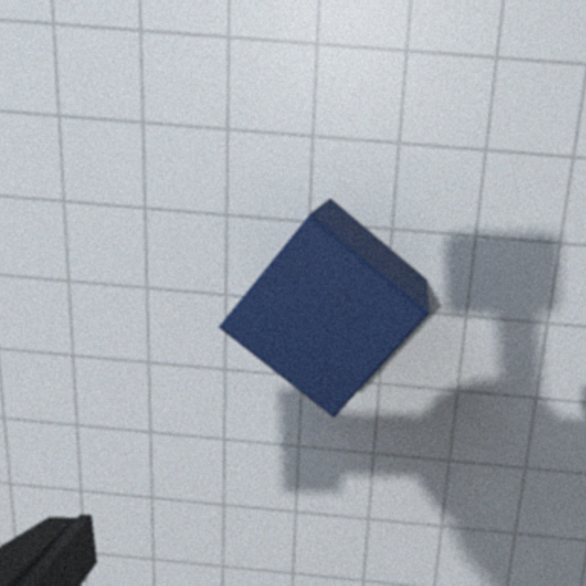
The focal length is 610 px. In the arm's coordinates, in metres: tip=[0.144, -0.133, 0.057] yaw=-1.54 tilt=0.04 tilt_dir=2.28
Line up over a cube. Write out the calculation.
Cube: at (330, 307)
Where the gripper would land: (403, 309)
Error right in the image ~ -0.022 m
Error up in the image ~ 0.015 m
Image right, in the arm's axes = (cos(yaw), sin(yaw)) = (cos(-1.54), sin(-1.54)) = (0.031, -1.000)
Image up, in the arm's axes = (-sin(yaw), cos(yaw)) = (1.000, 0.031)
Move = error right * image right + error up * image up = -0.022 * (0.031, -1.000) + 0.015 * (1.000, 0.031) = (0.014, 0.022) m
Target = tip + move = (0.144, -0.133) + (0.014, 0.022) = (0.158, -0.111) m
Length of the move = sqrt(0.014**2 + 0.022**2) = 0.026 m
Already lined up (within 0.02 m)? 0.026 >= 0.02, so no
